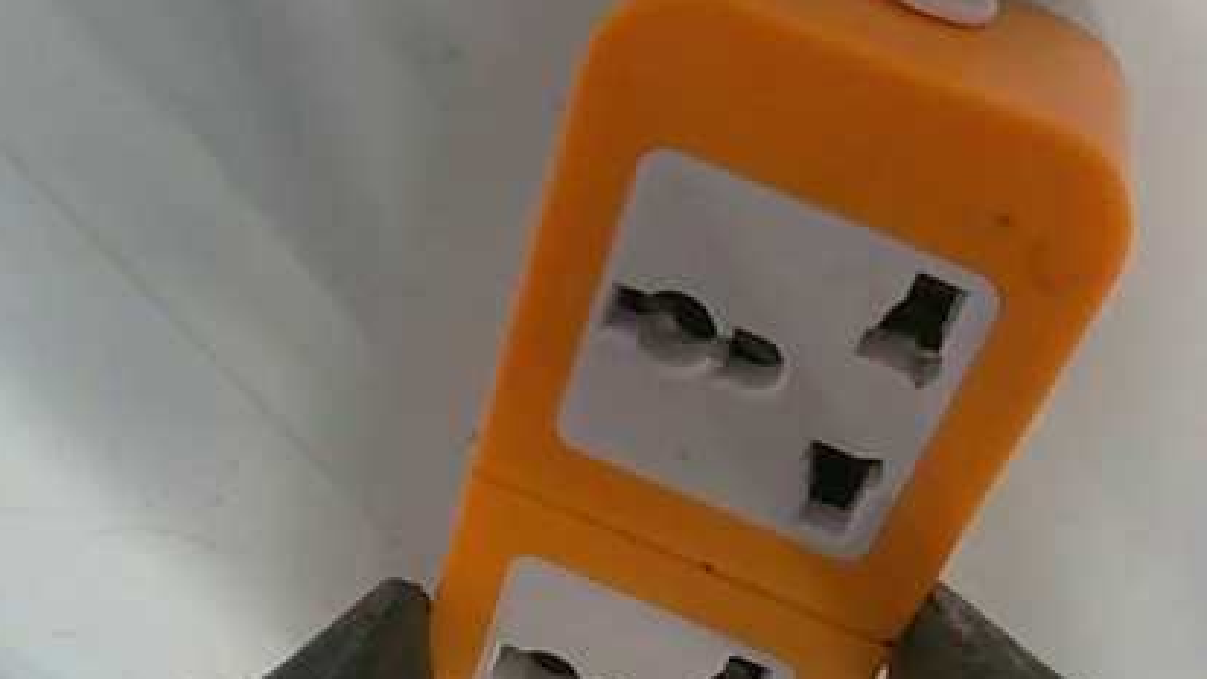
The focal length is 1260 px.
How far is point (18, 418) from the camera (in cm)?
19.1
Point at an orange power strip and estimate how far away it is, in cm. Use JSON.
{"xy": [826, 254], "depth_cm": 10.6}
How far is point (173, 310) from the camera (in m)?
0.171
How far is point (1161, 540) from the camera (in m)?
0.150
